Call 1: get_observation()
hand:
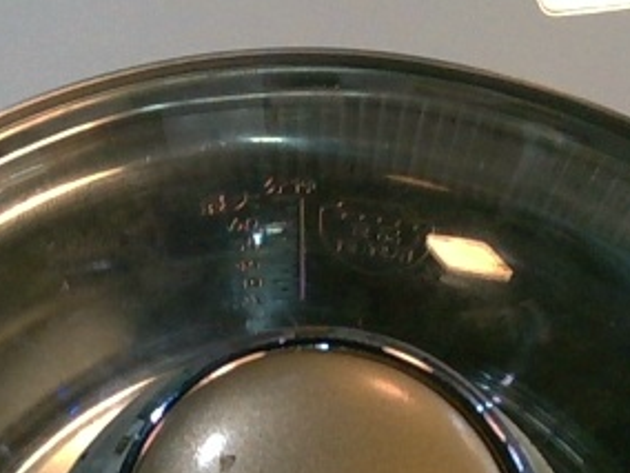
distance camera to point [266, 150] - 19.8 cm
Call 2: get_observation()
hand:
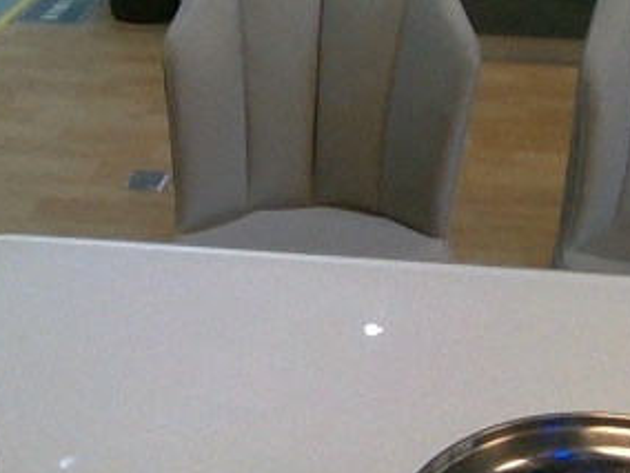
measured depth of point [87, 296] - 77.0 cm
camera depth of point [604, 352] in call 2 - 72.9 cm
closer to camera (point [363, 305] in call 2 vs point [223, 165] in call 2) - point [363, 305] in call 2
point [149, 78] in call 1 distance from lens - 19.2 cm
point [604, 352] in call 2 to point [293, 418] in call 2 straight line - 26.8 cm
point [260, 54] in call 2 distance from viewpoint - 143.6 cm
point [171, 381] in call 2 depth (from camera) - 67.6 cm
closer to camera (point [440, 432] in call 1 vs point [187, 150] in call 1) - point [440, 432] in call 1
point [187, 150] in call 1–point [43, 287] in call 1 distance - 4.4 cm
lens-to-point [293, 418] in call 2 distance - 64.3 cm
